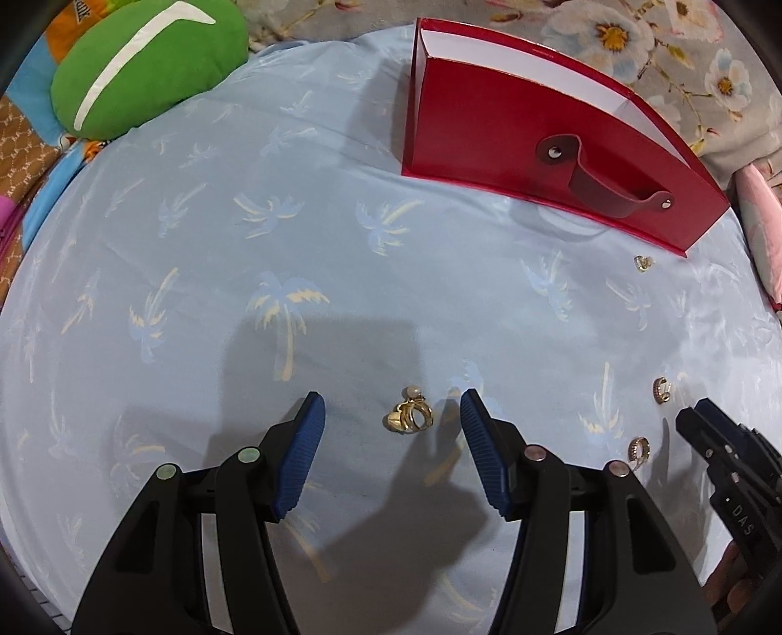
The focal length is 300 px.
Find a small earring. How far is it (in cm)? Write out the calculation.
Position in the image: (400, 419)
Opposite edges: (397, 404), (431, 426)
Size in pixels = √((431 - 397)² + (426 - 404)²) = 40 px
Physical size ≈ 1.8 cm
Depth = focal length × physical size / size in pixels = 300 × 1.8 / 40 = 13.5 cm
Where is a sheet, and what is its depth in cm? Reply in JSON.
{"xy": [245, 254], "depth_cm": 15.7}
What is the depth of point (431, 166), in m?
0.19
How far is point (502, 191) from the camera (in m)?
0.20
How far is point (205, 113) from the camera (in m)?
0.25
